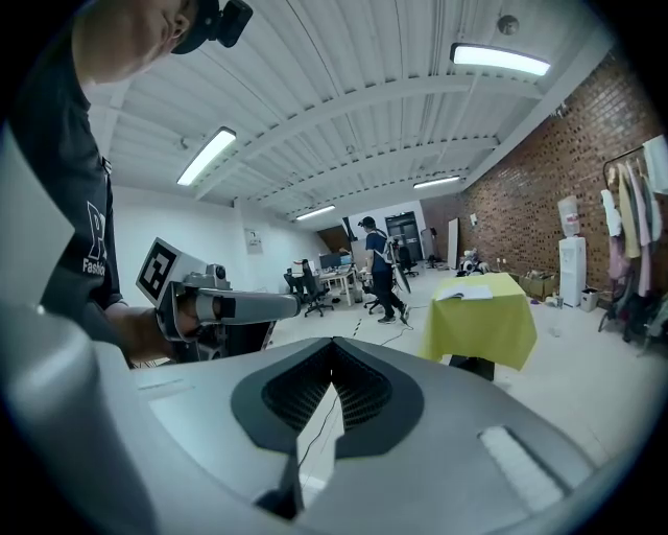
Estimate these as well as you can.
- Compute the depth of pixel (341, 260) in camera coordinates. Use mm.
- 4171mm.
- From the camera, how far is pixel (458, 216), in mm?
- 4546mm.
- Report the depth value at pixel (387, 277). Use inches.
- 90in.
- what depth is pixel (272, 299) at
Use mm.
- 157mm.
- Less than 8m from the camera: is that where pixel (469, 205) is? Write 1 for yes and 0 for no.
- 1
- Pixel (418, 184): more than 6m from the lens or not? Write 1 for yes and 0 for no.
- 0
